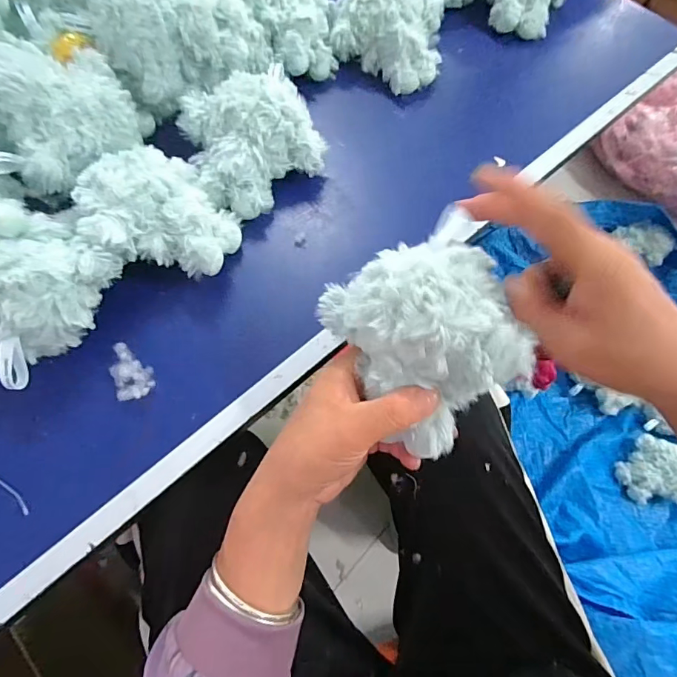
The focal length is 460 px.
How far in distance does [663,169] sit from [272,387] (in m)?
1.15

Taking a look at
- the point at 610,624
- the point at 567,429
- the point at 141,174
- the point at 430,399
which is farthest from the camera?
the point at 567,429

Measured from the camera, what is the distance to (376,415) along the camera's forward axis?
272mm

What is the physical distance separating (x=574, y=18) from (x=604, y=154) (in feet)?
2.10

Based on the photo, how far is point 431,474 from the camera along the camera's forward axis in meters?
0.42

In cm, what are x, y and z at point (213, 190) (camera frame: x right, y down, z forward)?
(-11.0, -13.0, 40.3)

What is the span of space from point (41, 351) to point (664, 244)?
3.972ft

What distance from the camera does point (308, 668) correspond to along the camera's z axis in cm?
36.4

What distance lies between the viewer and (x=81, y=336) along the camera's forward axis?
36.2 cm

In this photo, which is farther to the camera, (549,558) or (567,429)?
(567,429)

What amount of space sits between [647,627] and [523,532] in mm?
419

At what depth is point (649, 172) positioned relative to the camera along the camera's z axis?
108.0cm

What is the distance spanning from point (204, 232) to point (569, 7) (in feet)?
1.90

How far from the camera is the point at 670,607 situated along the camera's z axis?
2.449 feet

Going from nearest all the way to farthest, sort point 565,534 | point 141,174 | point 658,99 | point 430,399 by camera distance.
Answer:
point 430,399
point 141,174
point 565,534
point 658,99

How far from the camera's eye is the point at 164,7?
0.40m

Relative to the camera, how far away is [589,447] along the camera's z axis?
2.895 ft

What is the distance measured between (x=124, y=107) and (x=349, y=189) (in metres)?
0.21

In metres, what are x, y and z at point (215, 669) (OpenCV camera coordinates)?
(-0.075, 0.200, 0.277)

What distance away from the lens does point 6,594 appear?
0.29 m

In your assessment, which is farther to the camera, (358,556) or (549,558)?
(358,556)

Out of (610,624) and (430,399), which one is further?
(610,624)

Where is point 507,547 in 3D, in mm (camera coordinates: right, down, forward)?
(143, 177, 388)
